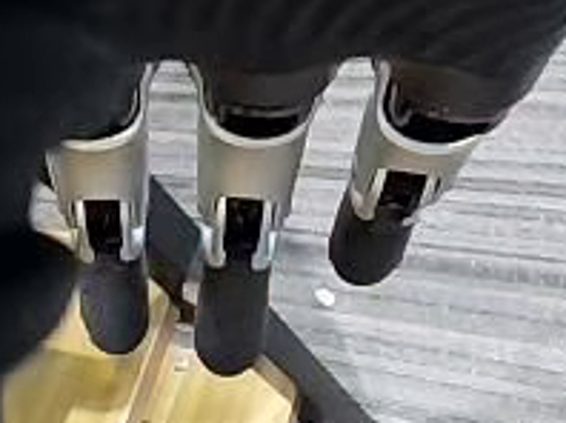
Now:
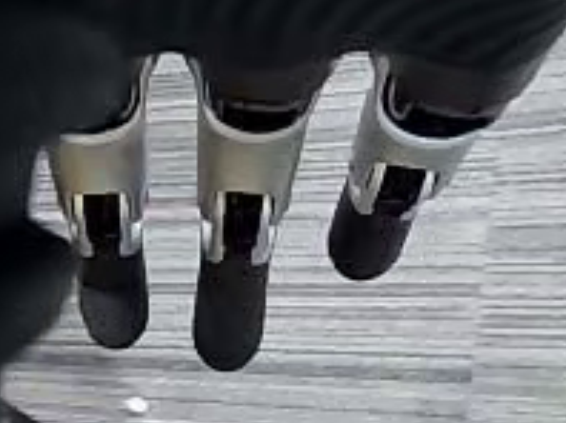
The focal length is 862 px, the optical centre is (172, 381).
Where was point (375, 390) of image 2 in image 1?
out of view
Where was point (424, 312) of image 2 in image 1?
out of view
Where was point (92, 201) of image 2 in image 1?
on the gripper
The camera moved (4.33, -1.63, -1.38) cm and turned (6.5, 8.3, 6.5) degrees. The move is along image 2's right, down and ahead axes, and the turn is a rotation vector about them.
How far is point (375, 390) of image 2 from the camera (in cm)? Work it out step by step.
Match in image 1: out of view, so can't triangulate
Depth by eye ≈ 61.9 cm
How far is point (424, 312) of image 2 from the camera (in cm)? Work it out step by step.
Match in image 1: out of view, so can't triangulate
Depth by eye ≈ 62.6 cm
